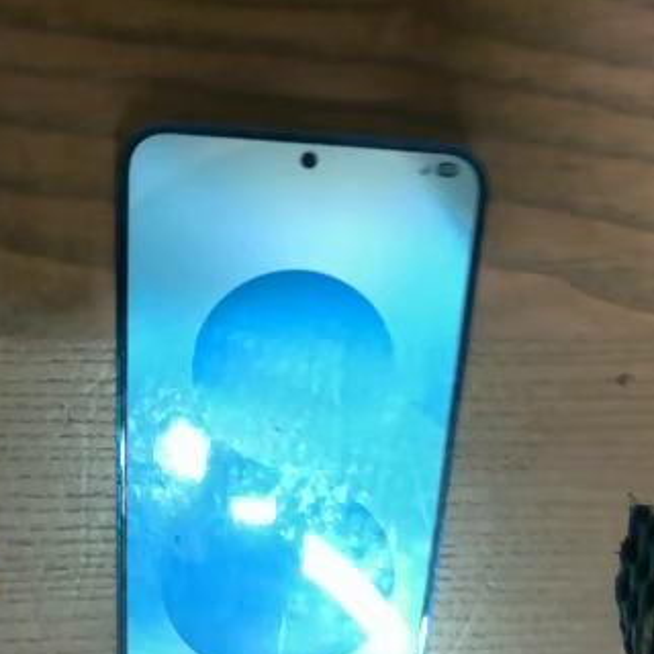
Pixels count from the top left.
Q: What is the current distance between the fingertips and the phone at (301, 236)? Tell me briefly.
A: Distance from the fingertips to the phone: 7 cm.
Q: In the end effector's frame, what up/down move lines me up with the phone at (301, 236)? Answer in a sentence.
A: Move the gripper 3 cm up.
